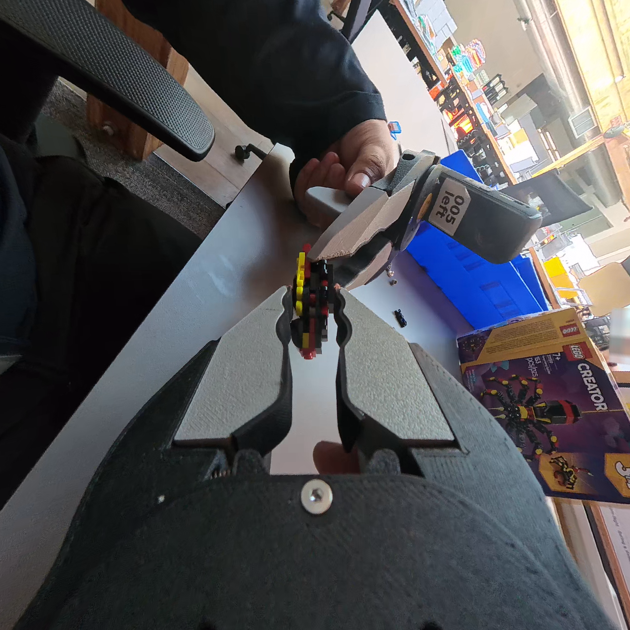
> Say whether the lego box located at (545,409) is located less than 50 cm from the camera that shot this. (Y/N)
Y
> Say whether the lego assembly located at (312,306) is located less than 7 cm from the camera that shot this. (Y/N)
N
> Say whether the blue bin located at (477,272) is located less than 20 cm from the camera that shot this. (Y/N)
N
> Say whether the spot at (513,626) is located less than 2 cm from the camera that shot this. (Y/N)
N
> Say whether the spot at (591,100) is located less than 220 cm from the camera that shot this. (Y/N)
N
